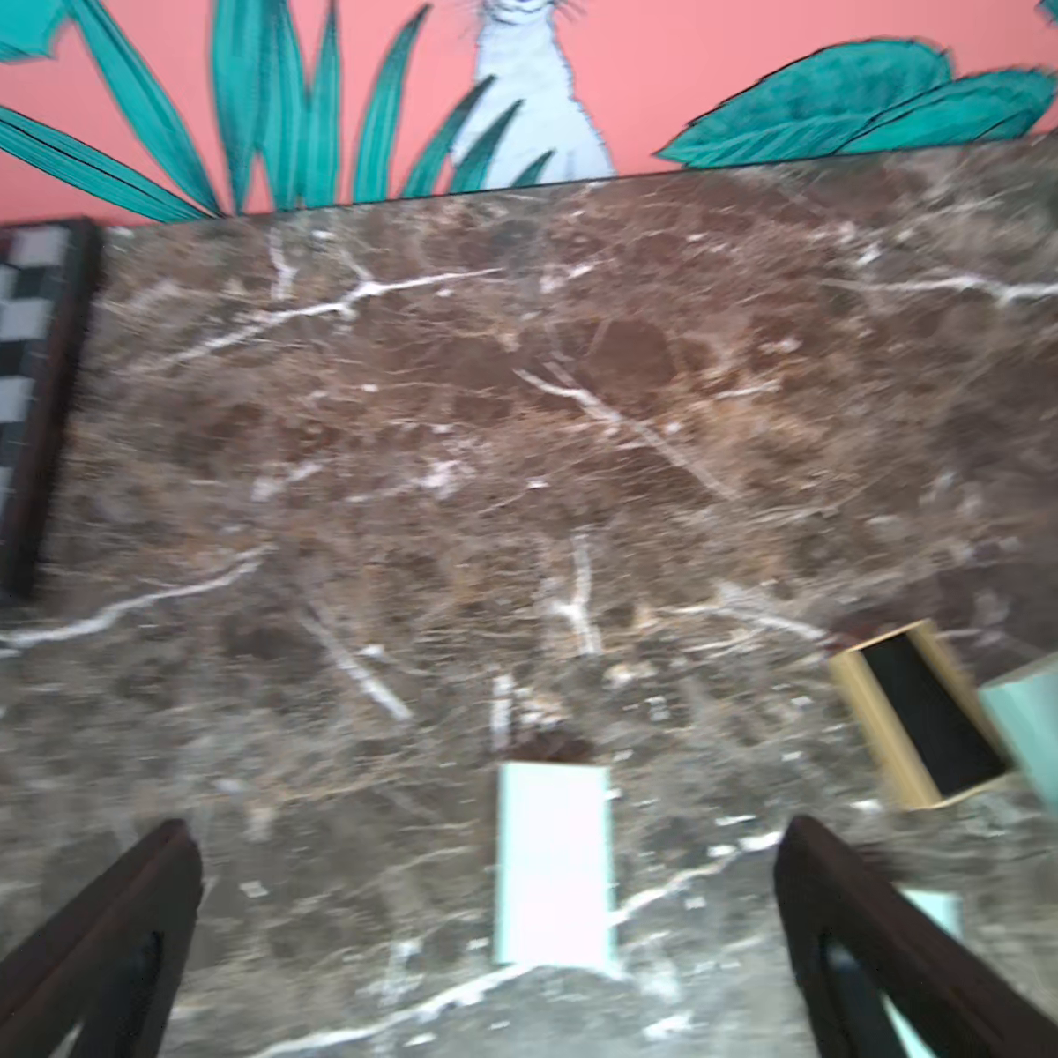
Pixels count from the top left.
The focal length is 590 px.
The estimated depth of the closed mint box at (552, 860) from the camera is 28.2cm.
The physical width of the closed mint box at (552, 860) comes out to 5.6cm.
